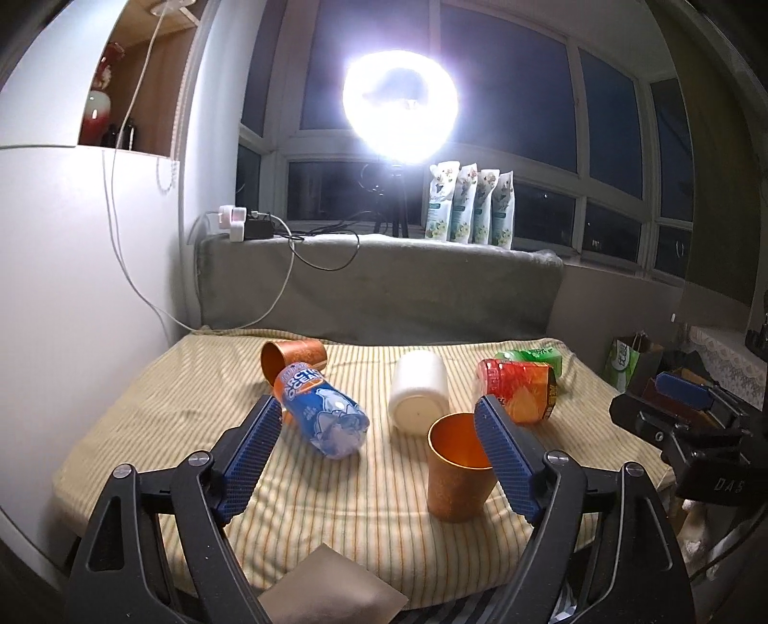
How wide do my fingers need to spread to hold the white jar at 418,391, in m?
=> 0.066 metres
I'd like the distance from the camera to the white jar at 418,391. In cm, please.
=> 31.3 centimetres
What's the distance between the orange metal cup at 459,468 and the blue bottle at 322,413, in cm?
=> 14.4 centimetres
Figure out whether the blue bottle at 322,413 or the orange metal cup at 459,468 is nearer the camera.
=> the orange metal cup
